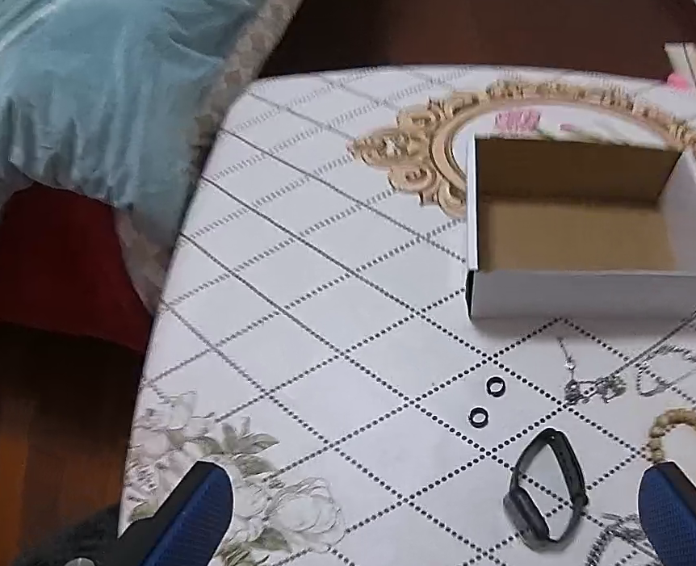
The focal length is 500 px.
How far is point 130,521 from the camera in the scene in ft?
1.08

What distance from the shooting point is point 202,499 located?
0.317 feet

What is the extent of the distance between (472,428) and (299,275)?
0.18 meters

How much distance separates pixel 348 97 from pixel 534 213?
0.24 m

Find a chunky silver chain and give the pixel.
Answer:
(614, 556)

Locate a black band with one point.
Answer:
[541, 492]

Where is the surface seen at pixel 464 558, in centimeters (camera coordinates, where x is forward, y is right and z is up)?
(27.5, 7.0, -17.6)

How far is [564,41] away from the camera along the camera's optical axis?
118.8 centimetres

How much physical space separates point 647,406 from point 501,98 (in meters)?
0.33

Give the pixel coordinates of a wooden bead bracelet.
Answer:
[690, 442]

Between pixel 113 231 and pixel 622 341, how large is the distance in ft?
1.66

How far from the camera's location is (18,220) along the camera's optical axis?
1.681ft

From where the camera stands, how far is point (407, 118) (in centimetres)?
47.2

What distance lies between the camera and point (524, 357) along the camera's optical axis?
334mm

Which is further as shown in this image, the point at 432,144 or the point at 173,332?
the point at 432,144

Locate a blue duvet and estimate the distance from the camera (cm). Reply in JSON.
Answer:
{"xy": [49, 54], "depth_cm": 39.6}

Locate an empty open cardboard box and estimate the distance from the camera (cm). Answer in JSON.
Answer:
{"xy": [582, 232], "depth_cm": 37.2}

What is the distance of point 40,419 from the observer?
0.91 metres

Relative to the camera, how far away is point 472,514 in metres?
0.29

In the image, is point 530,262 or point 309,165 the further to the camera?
point 309,165

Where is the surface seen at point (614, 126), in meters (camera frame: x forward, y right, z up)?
(0.427, 0.259, 0.163)

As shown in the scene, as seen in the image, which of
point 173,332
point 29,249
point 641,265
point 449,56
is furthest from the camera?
point 449,56

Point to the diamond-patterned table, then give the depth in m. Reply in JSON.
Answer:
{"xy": [307, 337], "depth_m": 0.374}
